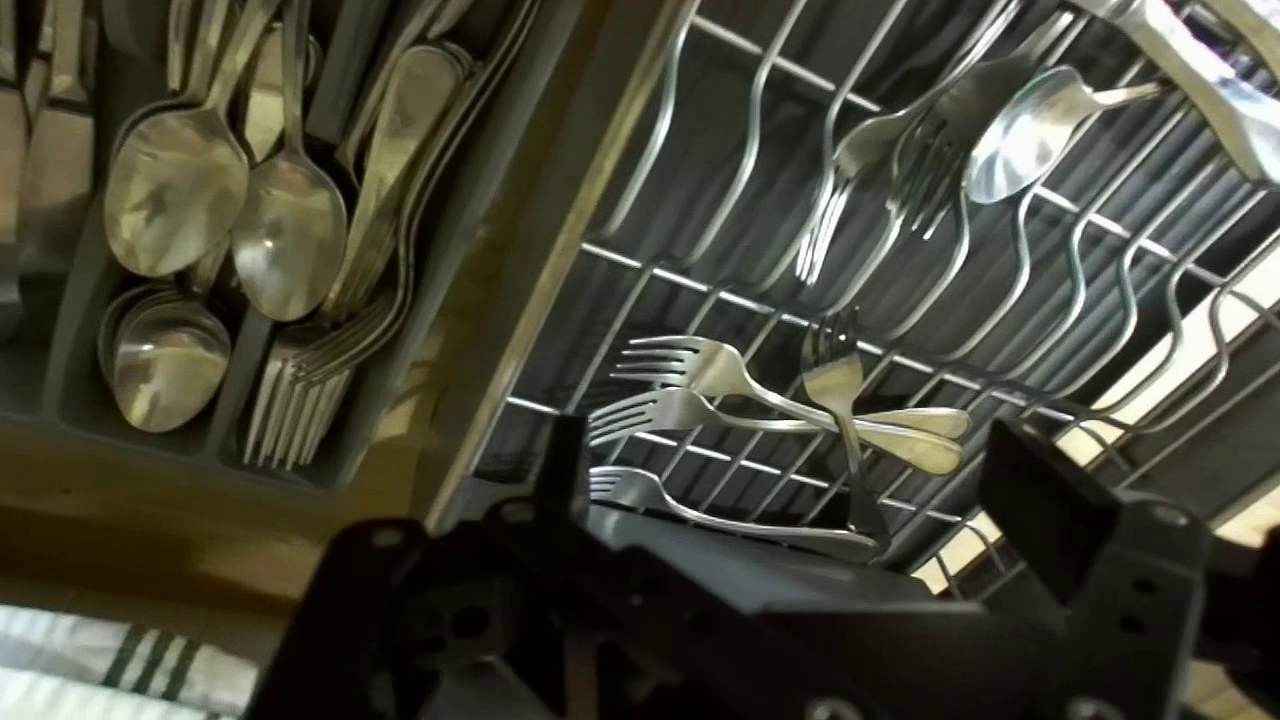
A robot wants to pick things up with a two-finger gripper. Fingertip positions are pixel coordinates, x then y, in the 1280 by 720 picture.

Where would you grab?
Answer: [[1030, 267], [1062, 302]]

